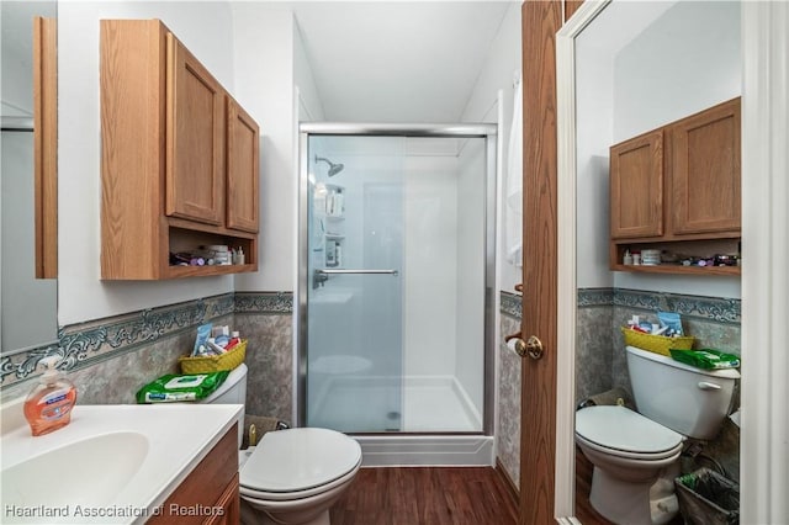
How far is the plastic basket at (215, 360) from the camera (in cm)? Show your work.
Edge pixels: (179, 370), (246, 351)
Real size ≈ 26.9 cm
Apparent size = √((246 − 179)² + (370 − 351)²) = 70 px
Focal length ≈ 340 px
Depth = focal length × real size ÷ apparent size = 340 × 26.9 ÷ 70 = 130.7 cm
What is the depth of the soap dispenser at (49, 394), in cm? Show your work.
Edge pixels: (50, 355), (49, 432)
Real size ≈ 16.9 cm
Apparent size = √((50 − 49)² + (432 − 355)²) = 77 px
Depth = focal length × real size ÷ apparent size = 340 × 16.9 ÷ 77 = 74.6 cm
